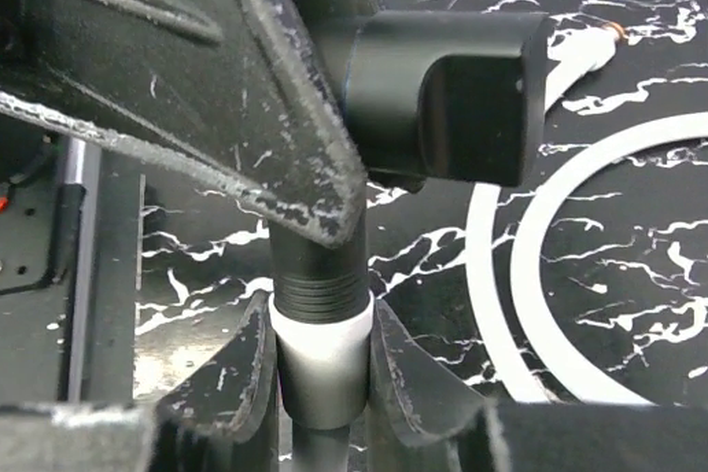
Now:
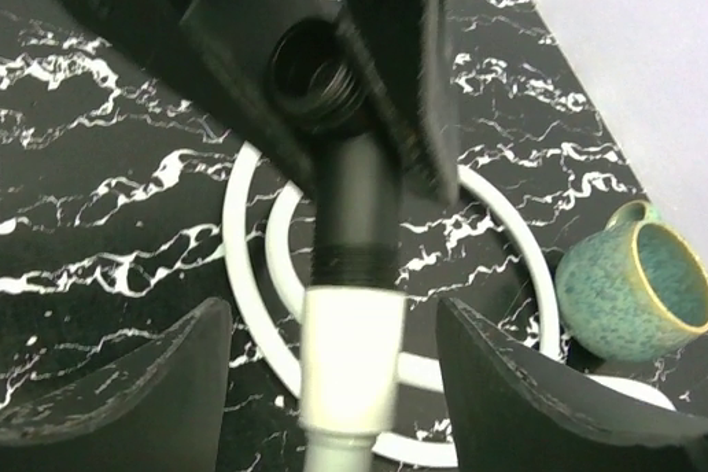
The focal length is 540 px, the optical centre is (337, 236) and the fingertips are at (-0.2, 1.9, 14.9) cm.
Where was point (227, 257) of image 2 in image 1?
[466, 264]
